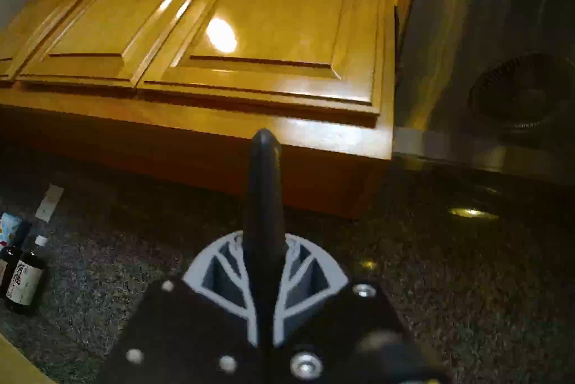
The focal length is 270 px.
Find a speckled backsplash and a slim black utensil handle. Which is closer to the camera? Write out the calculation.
Speckled backsplash: at (508, 296), depth: about 45.4 cm
Slim black utensil handle: at (263, 232), depth: about 10.2 cm
Depths: 10.2 < 45.4
Closer: slim black utensil handle
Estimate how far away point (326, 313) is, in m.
0.07
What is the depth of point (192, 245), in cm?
62.5
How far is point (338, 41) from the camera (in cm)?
44.1
